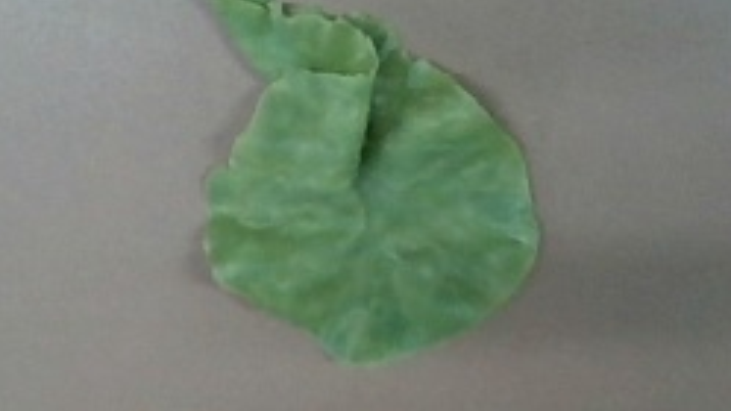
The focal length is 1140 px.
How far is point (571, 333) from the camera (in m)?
0.41
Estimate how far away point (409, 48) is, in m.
0.39
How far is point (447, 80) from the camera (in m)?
0.38
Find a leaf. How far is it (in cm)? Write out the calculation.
Pixel: (371, 198)
Edges: (261, 303), (413, 59)
Apparent size = sqrt((413 - 261)**2 + (303 - 59)**2) = 287 px
Actual size ~ 10.0 cm
Distance = focal length * actual size / apparent size = 1140 * 10.0 / 287 = 39.7 cm
